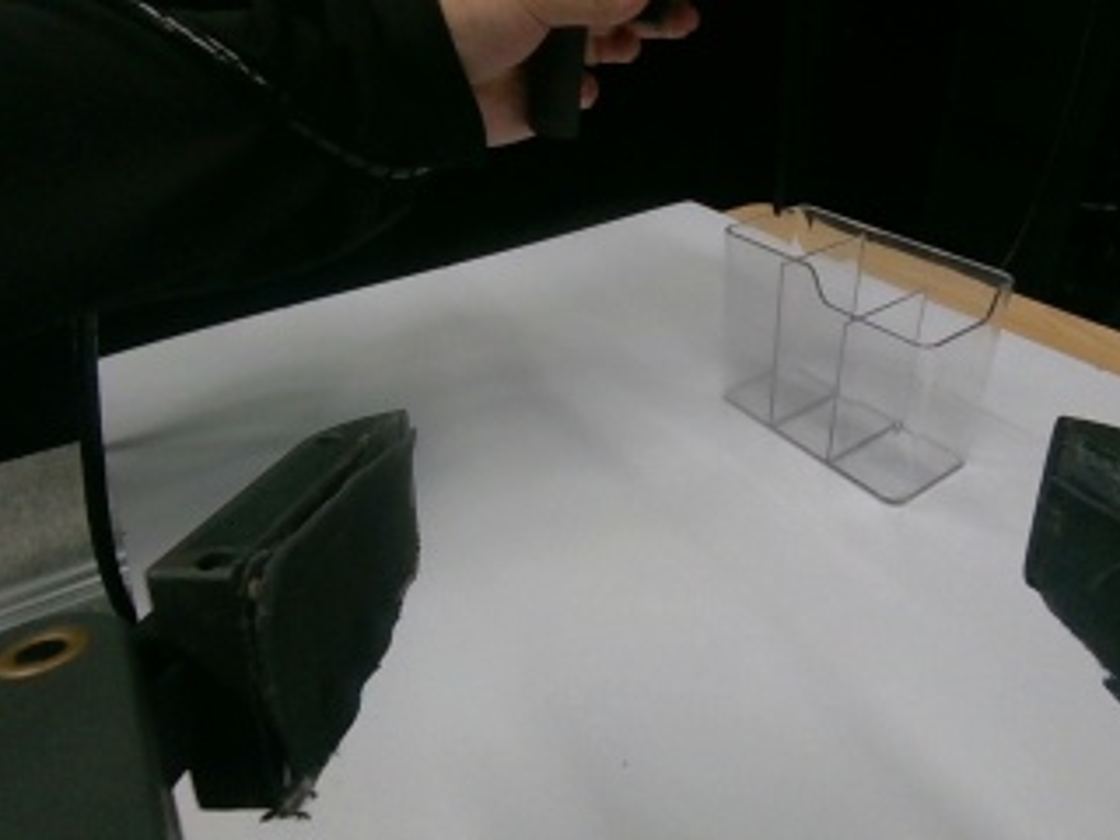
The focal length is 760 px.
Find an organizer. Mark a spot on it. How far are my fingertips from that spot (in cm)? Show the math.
Where the fingertips would meet: at (706, 463), depth ~ 11.2 cm
Organizer: at (890, 404), depth ~ 33.6 cm
Forward = object depth - fingertip depth = 33.6 - 11.2 = 22.4 cm
Right of the fingertips ~ 9.9 cm
Down from the fingertips ~ -1.3 cm
Distance = sqrt(forward**2 + right**2 + down**2) = sqrt(22.4**2 + 9.9**2 + (-1.3)**2) = 24.5 cm
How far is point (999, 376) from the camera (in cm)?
45.1
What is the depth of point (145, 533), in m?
0.36
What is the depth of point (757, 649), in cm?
29.4
